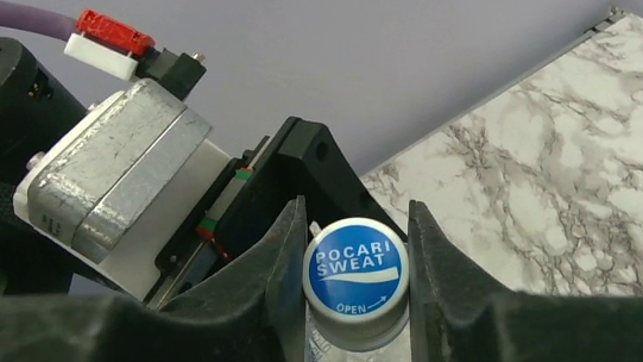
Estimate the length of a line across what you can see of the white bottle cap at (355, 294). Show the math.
Actual size ≈ 3.4 cm
Edges: (355, 218), (355, 350)
Apparent size = 350 − 218 = 132 px
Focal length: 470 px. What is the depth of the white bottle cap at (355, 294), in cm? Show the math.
Depth = focal length × actual size ÷ apparent size = 470 × 3.4 ÷ 132 = 12.1 cm
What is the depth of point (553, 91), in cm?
71.7
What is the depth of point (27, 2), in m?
0.435
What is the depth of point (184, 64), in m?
0.137
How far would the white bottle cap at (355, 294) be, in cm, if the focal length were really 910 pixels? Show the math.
Depth = focal length × actual size ÷ apparent size = 910 × 3.4 ÷ 132 = 23.4 cm
